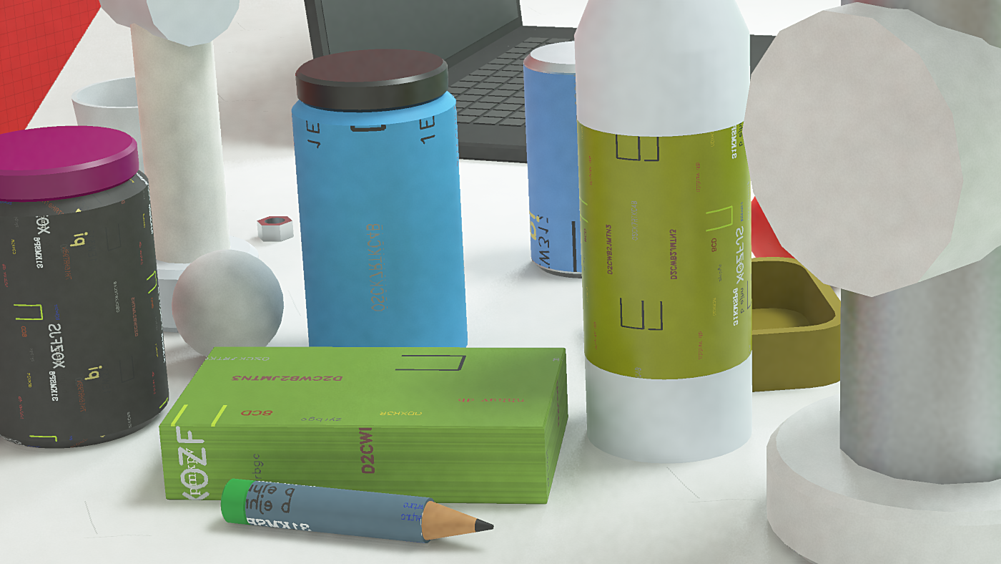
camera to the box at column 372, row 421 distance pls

94.9 centimetres.

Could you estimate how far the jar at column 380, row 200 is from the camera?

105.9 centimetres.

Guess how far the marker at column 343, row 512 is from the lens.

91.5 centimetres.

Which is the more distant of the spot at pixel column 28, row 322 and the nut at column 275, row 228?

The nut at column 275, row 228.

